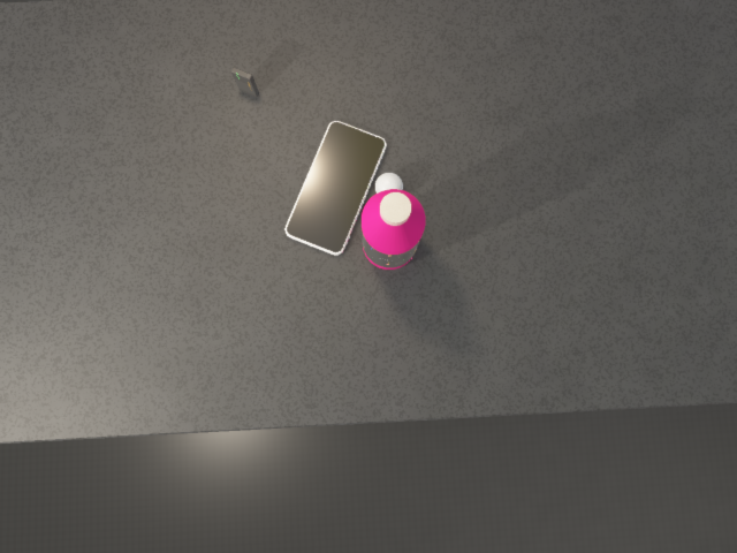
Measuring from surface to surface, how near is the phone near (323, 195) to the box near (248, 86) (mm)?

100 millimetres.

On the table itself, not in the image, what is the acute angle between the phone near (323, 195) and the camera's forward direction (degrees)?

21°.

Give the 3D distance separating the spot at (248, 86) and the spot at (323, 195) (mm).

163 millimetres.

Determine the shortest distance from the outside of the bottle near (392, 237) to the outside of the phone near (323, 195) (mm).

15 millimetres.

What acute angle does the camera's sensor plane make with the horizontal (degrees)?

8°.

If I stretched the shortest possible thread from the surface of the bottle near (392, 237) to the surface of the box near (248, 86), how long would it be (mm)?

219 millimetres.

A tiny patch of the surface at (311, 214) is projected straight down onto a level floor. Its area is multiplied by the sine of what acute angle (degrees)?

90°.

